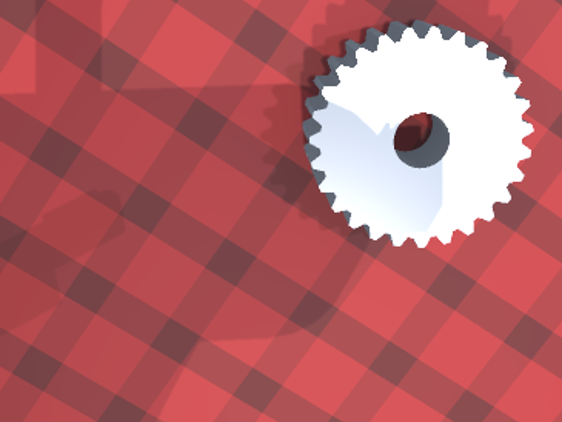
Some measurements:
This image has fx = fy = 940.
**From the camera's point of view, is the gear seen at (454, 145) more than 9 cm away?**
Yes.

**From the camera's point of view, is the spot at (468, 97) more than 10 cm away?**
Yes.

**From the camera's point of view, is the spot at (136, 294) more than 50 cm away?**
No.

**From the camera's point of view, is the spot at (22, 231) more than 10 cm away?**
Yes.

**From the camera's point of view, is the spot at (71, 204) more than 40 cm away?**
No.

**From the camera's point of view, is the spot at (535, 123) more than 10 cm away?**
Yes.

